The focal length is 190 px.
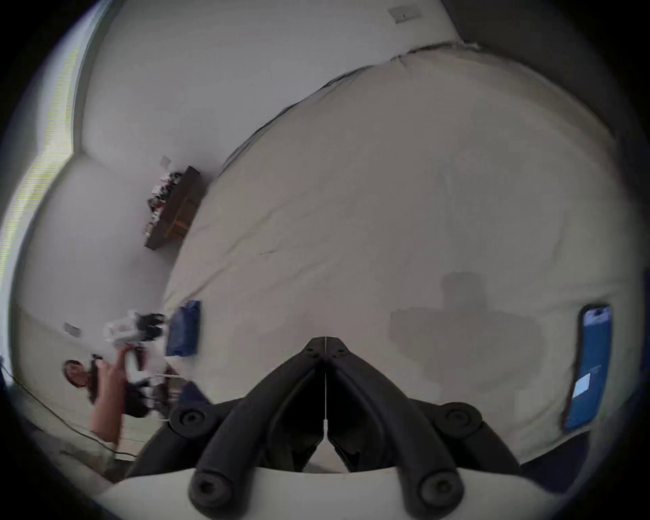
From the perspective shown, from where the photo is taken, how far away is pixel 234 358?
343 millimetres

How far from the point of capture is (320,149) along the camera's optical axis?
1.626 feet

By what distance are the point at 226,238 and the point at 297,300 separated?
0.42 meters

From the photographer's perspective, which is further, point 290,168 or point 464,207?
point 290,168

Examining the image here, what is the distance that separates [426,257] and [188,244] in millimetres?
1150

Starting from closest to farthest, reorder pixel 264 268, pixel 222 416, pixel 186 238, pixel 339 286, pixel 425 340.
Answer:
pixel 222 416
pixel 425 340
pixel 339 286
pixel 264 268
pixel 186 238

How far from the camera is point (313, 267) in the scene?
32.6cm

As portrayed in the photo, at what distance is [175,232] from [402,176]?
5.722 feet

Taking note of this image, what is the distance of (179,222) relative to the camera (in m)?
1.25

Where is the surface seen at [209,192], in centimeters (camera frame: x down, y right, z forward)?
(-48.6, -82.3, 115.5)

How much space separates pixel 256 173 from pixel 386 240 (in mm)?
654

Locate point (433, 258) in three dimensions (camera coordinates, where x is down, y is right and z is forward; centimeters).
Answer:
(-0.3, 13.9, 22.2)

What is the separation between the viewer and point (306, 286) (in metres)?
0.32

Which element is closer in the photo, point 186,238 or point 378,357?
point 378,357

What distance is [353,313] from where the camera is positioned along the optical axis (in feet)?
0.83

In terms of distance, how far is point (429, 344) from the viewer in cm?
18.4

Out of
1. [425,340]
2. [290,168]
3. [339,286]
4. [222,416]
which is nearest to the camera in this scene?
[222,416]

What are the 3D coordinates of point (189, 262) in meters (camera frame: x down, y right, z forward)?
(0.009, -0.638, 0.766)

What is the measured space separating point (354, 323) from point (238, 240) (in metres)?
0.43

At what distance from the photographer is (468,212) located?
212mm

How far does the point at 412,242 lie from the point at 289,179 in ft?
1.32

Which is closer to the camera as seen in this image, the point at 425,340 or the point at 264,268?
the point at 425,340

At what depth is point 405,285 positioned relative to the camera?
0.23 m
